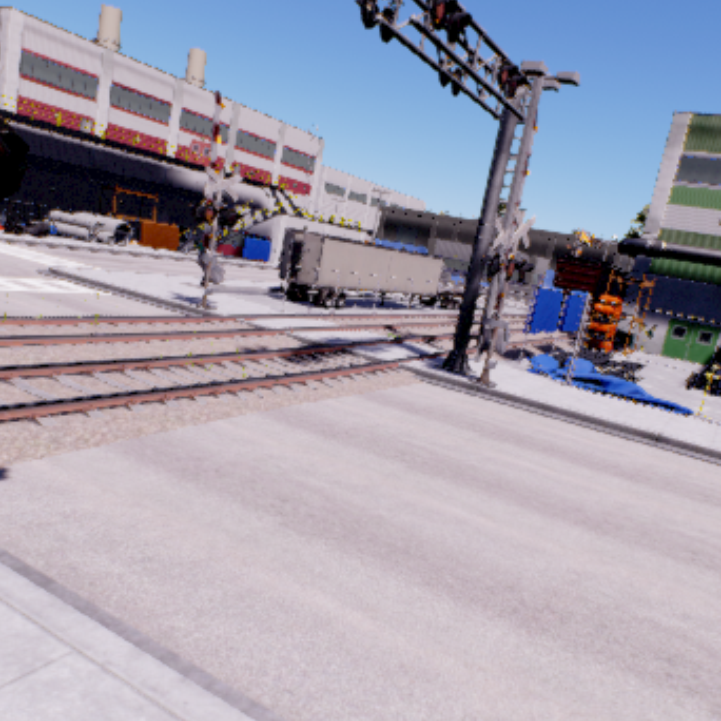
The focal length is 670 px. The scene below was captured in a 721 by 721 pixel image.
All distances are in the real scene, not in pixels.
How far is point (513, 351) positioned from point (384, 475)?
2043 cm

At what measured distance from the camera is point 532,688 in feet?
19.7

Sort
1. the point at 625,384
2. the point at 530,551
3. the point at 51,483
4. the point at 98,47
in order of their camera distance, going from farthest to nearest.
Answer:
the point at 98,47 > the point at 625,384 > the point at 530,551 > the point at 51,483

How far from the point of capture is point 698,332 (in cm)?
4340

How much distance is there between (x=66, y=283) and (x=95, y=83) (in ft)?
117

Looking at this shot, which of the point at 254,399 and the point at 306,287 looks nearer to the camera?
the point at 254,399

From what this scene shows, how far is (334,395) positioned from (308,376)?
891mm

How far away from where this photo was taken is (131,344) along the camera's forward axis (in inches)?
673

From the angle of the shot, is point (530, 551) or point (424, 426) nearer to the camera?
point (530, 551)

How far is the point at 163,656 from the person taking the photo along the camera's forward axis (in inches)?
212

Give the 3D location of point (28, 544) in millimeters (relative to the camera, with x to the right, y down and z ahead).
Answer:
(-3426, 1916, 6843)

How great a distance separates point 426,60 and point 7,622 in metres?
14.8

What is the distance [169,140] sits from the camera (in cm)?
6292

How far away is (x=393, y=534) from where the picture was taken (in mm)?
8798

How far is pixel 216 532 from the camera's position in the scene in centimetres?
791

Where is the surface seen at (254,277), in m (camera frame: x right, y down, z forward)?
(-7.69, -5.88, 48.88)

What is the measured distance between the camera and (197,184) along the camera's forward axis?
221 ft

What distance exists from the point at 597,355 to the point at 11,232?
3710 centimetres

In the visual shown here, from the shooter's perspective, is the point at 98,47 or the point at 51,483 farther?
the point at 98,47

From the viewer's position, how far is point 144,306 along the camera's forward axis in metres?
24.8

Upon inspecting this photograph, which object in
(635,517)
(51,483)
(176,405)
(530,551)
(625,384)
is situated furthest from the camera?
(625,384)

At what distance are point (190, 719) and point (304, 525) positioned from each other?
4131 millimetres

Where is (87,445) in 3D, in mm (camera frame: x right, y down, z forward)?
(-4037, 1284, 9881)
